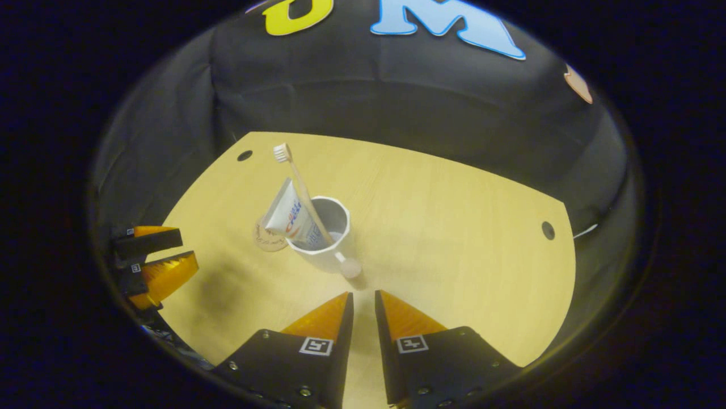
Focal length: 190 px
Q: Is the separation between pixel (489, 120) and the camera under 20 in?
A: Yes
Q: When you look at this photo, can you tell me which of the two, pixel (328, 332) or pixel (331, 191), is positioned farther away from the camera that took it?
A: pixel (331, 191)
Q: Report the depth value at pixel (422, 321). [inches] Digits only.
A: 3.7
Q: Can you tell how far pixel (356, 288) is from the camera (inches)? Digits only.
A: 9.7
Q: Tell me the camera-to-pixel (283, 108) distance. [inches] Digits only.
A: 18.7
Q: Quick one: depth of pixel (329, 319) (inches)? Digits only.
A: 3.9
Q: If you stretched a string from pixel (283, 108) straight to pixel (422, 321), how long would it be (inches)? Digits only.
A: 26.4
